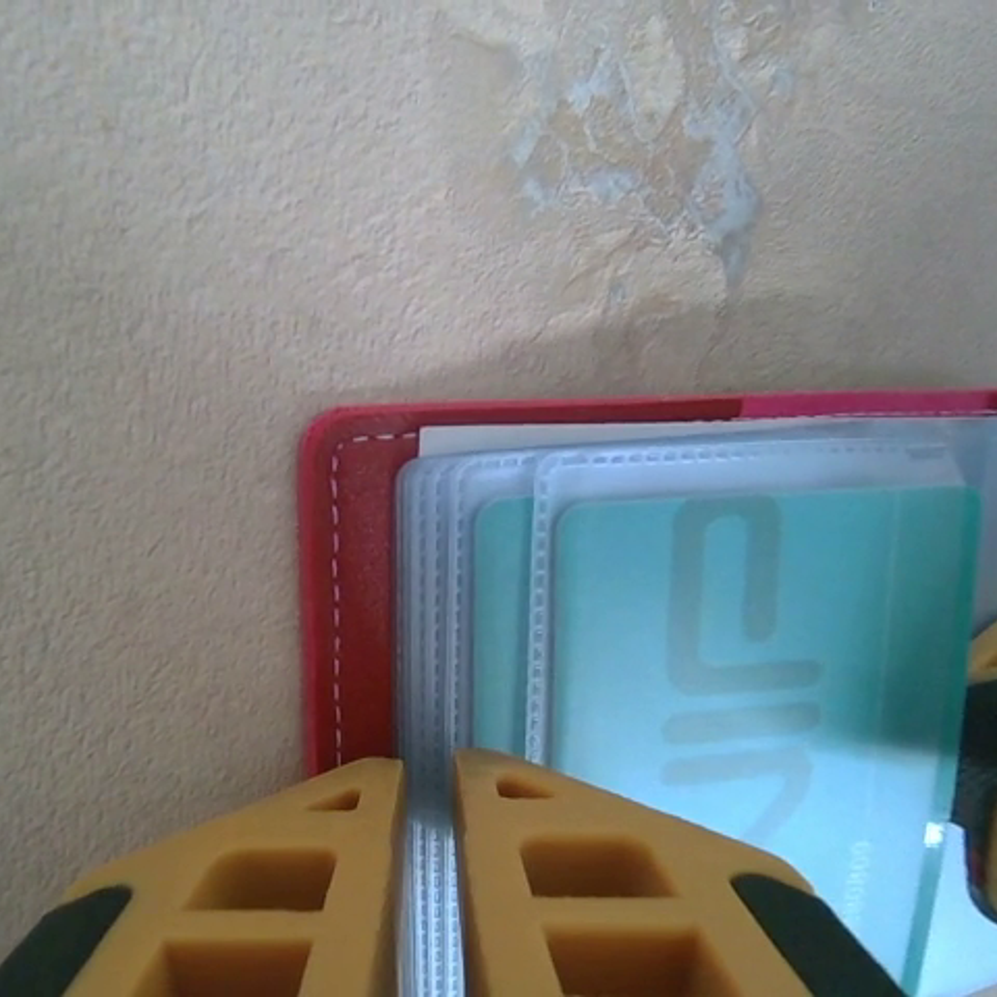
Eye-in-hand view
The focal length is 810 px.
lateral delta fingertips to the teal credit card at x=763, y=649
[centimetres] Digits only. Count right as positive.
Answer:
4
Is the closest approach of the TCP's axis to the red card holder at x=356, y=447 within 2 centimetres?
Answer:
No.
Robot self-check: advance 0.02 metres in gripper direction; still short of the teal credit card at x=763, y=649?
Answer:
No.
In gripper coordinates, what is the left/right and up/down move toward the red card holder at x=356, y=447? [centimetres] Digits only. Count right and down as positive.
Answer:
-1, -4
